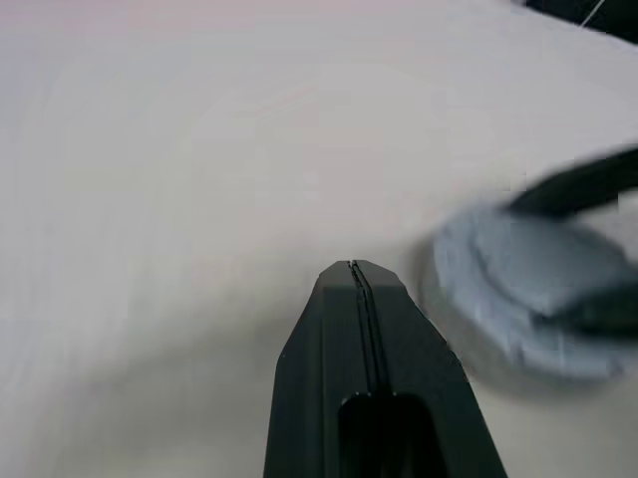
The lid @ [528, 299] sits 16 centimetres from the camera.
Along the camera's viewing axis, pixel [564, 343] is 15 centimetres out.
Pixel [595, 194] is more remote from the camera than pixel [372, 323] by 12 centimetres.
Of pixel [635, 329] and pixel [340, 331], the one in front from the camera's view is pixel [340, 331].
The camera is separated from pixel [578, 177] by 19 centimetres.
As the crow flies, pixel [564, 343] to the lid @ [528, 299] is 2 centimetres.
Pixel [474, 268] has a depth from the camera of 18 centimetres.
